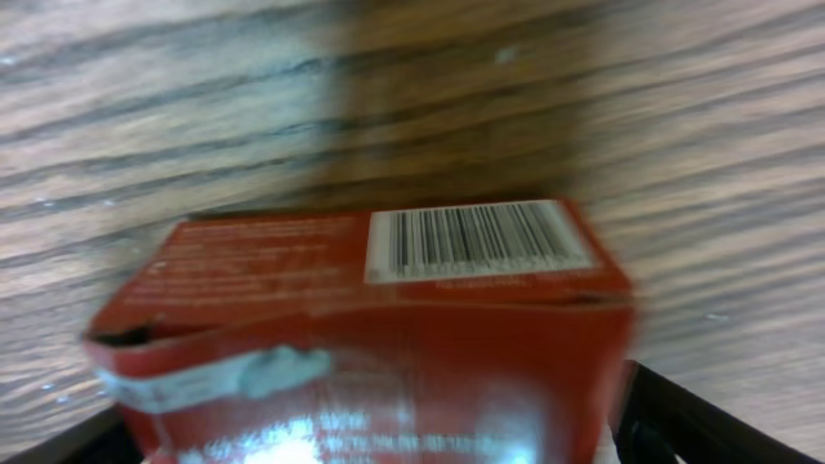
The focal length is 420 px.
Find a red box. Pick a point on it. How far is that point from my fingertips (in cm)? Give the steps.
Where the fingertips would meet: pixel (407, 383), depth: about 9.5 cm
Red box: pixel (386, 337), depth: about 5.4 cm
Forward = object depth - fingertip depth = 5.4 - 9.5 = -4.1 cm
Right of the fingertips: about -0.3 cm
Down from the fingertips: about -2.1 cm
Total distance = sqrt(forward^2 + right^2 + down^2) = sqrt((-4.1)^2 + (-0.3)^2 + (-2.1)^2) = 4.6 cm
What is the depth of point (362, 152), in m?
0.073
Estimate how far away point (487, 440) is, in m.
0.062
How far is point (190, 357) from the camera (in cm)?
5.4
